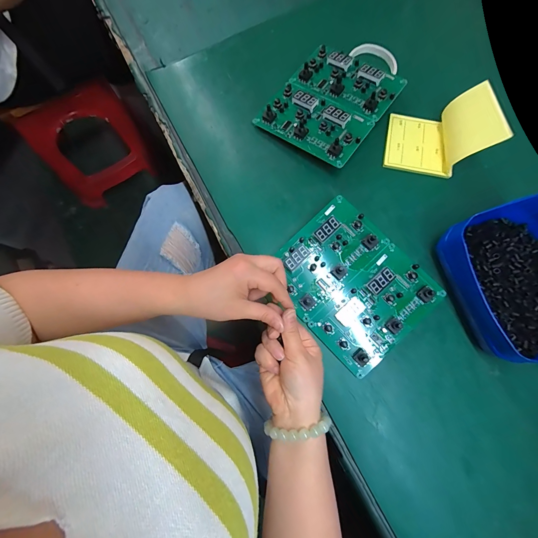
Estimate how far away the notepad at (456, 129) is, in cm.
44.1
